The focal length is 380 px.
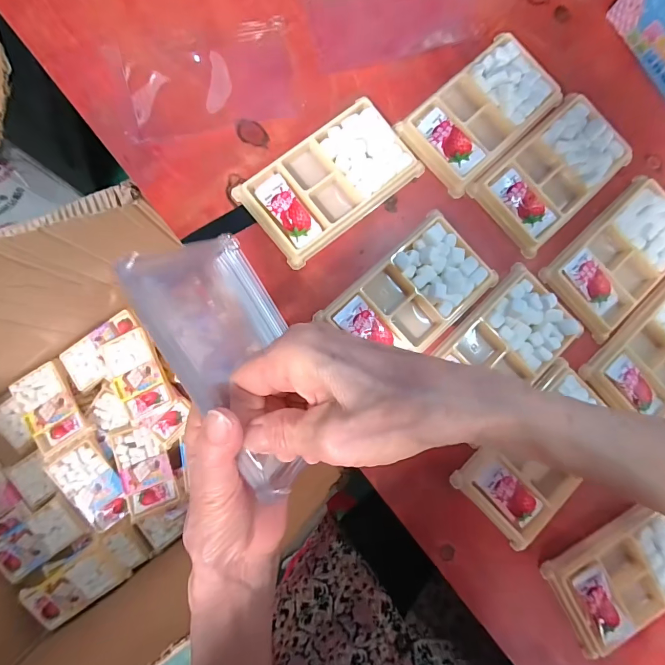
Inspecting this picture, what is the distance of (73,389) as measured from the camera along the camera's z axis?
23.82 inches

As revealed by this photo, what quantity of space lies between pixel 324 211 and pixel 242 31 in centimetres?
16.5

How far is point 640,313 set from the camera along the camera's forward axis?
0.317m

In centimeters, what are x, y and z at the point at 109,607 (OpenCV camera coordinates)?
(-34.1, 42.1, 59.0)

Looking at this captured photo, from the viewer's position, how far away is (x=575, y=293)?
31.1 cm

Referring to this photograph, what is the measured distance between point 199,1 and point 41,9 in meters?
0.122

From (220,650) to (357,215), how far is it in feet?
0.993

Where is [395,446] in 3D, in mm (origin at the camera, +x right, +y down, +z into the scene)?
(25, 45, 148)

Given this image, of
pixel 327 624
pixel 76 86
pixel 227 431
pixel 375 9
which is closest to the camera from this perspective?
pixel 227 431

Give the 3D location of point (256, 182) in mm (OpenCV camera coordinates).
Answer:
(-58, -116, 295)

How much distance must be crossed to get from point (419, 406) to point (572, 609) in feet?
0.930

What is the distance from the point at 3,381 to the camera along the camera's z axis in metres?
0.587

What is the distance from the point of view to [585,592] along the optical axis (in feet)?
0.938

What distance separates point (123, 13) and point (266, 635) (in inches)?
18.88

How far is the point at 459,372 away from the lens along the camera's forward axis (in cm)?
16.0

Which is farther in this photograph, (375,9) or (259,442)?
(375,9)

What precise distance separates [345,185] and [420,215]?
68mm

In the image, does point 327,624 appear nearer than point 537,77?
No

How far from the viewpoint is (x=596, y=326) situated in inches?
12.34

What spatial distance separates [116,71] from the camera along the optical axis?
30.4 centimetres

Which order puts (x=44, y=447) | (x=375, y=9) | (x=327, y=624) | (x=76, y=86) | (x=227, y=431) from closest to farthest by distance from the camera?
(x=227, y=431) < (x=76, y=86) < (x=375, y=9) < (x=327, y=624) < (x=44, y=447)

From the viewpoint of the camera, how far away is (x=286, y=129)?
0.309m

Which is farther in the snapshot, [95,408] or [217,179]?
[95,408]
